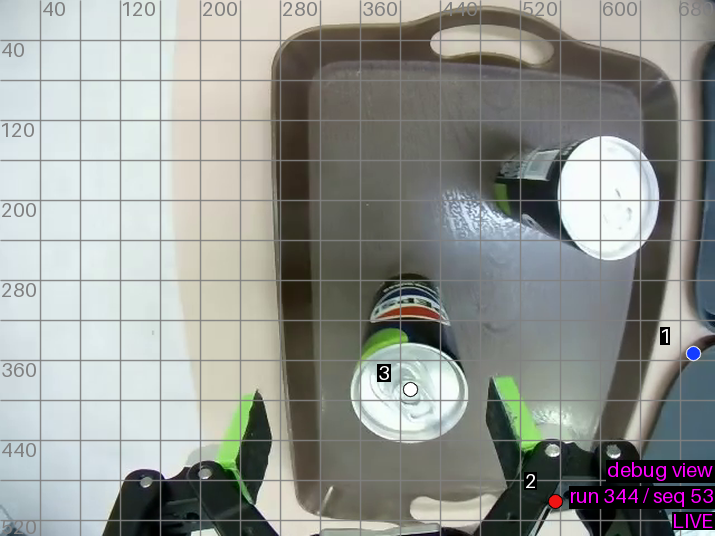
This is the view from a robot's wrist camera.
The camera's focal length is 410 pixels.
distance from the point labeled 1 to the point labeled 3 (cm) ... 30.6
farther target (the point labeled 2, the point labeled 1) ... point labeled 1
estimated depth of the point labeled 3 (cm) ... 17.5
